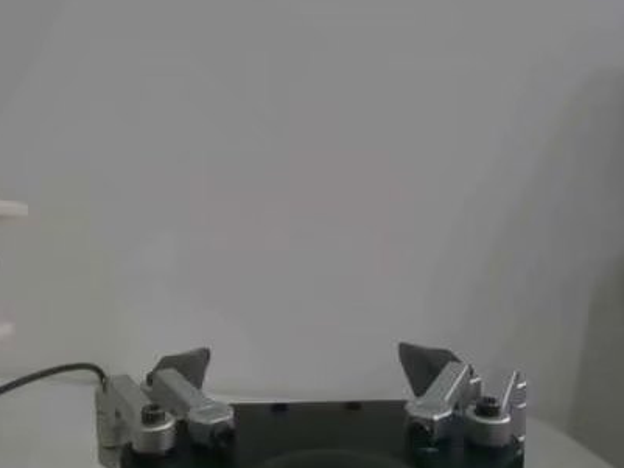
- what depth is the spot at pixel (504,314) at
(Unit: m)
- roughly 0.640 meters
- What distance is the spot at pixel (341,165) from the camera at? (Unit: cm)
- roughly 60.4 centimeters
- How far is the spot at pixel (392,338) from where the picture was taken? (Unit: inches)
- roughly 24.4 inches
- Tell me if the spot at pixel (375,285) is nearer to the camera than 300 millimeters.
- nope
